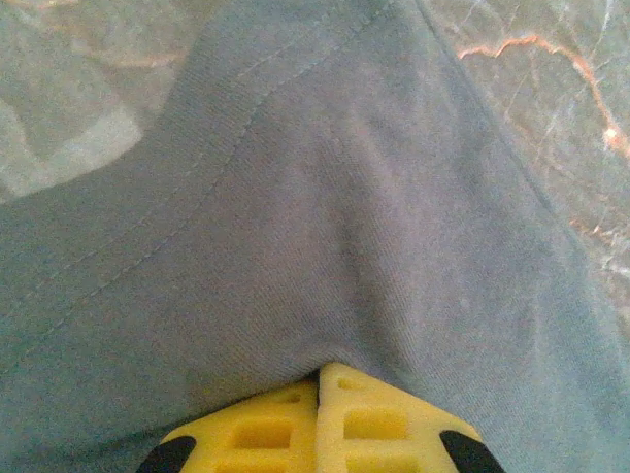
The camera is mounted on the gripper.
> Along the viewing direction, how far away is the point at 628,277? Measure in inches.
I'd estimate 5.2 in.
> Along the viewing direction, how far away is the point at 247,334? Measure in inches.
I'd estimate 3.2 in.
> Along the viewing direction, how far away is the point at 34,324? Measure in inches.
I'd estimate 2.8 in.
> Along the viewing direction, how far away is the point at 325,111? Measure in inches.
I'd estimate 3.7 in.
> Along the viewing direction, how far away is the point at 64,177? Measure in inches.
I'd estimate 3.0 in.
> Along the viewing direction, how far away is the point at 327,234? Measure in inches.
I'd estimate 3.6 in.
